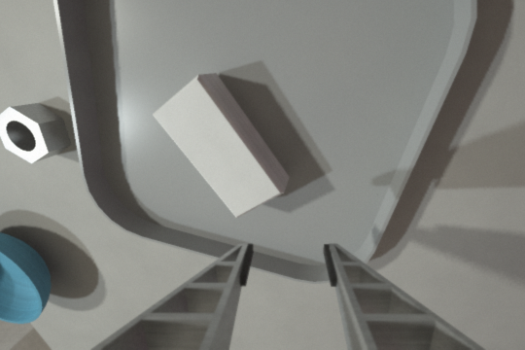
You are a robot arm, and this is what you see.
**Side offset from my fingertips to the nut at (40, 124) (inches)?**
6.1 inches left

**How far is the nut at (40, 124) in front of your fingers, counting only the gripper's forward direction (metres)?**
approx. 0.057 metres

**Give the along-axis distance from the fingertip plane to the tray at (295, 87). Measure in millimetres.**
approx. 44 millimetres

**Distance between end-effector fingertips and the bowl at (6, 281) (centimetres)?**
approx. 31.0 centimetres

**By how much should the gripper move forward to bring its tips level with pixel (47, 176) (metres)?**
approx. 0.082 metres

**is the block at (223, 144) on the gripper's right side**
no

